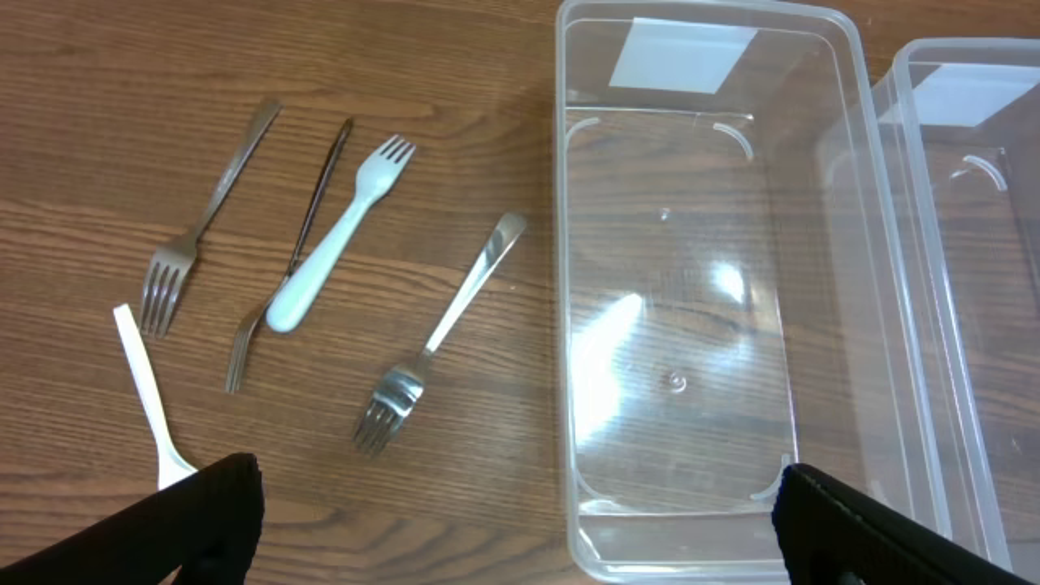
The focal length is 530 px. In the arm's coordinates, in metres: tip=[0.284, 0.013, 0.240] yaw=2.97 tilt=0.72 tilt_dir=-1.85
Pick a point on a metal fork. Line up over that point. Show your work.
Metal fork: pixel (439, 332)
Spot straight below the gripper: (483, 446)
Error right in the picture: about -0.030 m
Error up in the picture: about 0.072 m
Picture right, in the arm's axes = (cos(yaw), sin(yaw)) = (cos(2.97), sin(2.97)) = (-0.985, 0.171)
Picture up, in the arm's axes = (-sin(yaw), cos(yaw)) = (-0.171, -0.985)
Move = error right * picture right + error up * picture up = -0.030 * (-0.985, 0.171) + 0.072 * (-0.171, -0.985) = (0.017, -0.076) m
Goal = tip + move = (0.284, 0.013) + (0.017, -0.076) = (0.301, -0.063) m
Distance to move = sqrt(0.017^2 + (-0.076)^2) = 0.078 m
Lined up already (within 0.02 m)? 0.078 >= 0.02, so no
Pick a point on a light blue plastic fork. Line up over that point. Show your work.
Light blue plastic fork: pixel (333, 236)
Spot straight below the gripper: (483, 446)
Error right in the picture: about -0.104 m
Error up in the picture: about 0.136 m
Picture right, in the arm's axes = (cos(yaw), sin(yaw)) = (cos(2.97), sin(2.97)) = (-0.985, 0.171)
Picture up, in the arm's axes = (-sin(yaw), cos(yaw)) = (-0.171, -0.985)
Move = error right * picture right + error up * picture up = -0.104 * (-0.985, 0.171) + 0.136 * (-0.171, -0.985) = (0.079, -0.152) m
Goal = tip + move = (0.284, 0.013) + (0.079, -0.152) = (0.363, -0.139) m
Distance to move = sqrt(0.079^2 + (-0.152)^2) = 0.171 m
Lined up already (within 0.02 m)? 0.171 >= 0.02, so no
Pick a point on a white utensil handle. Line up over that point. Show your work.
White utensil handle: pixel (147, 398)
Spot straight below the gripper: (483, 446)
Error right in the picture: about -0.207 m
Error up in the picture: about 0.026 m
Picture right, in the arm's axes = (cos(yaw), sin(yaw)) = (cos(2.97), sin(2.97)) = (-0.985, 0.171)
Picture up, in the arm's axes = (-sin(yaw), cos(yaw)) = (-0.171, -0.985)
Move = error right * picture right + error up * picture up = -0.207 * (-0.985, 0.171) + 0.026 * (-0.171, -0.985) = (0.199, -0.061) m
Goal = tip + move = (0.284, 0.013) + (0.199, -0.061) = (0.483, -0.048) m
Distance to move = sqrt(0.199^2 + (-0.061)^2) = 0.208 m
Lined up already (within 0.02 m)? 0.208 >= 0.02, so no
